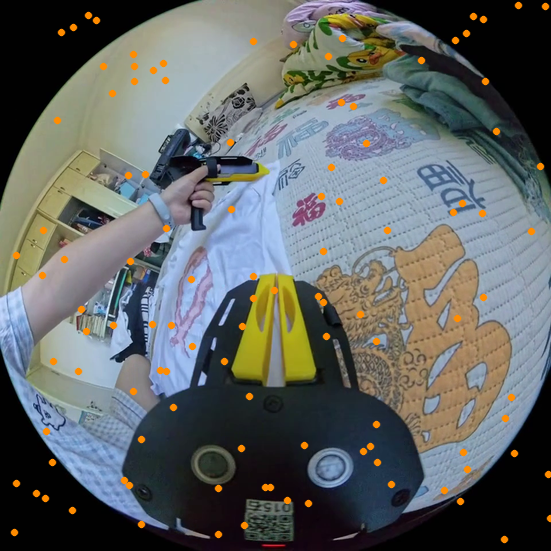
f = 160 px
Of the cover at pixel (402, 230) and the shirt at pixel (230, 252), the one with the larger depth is the shirt.
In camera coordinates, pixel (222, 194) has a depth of 440mm.
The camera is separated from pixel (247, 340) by 71mm.
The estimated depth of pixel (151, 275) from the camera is 1922mm.
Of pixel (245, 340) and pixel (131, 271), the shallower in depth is pixel (245, 340).
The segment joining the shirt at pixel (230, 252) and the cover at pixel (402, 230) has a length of 243mm.
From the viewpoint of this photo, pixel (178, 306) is 370mm away.
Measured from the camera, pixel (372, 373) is 87mm away.
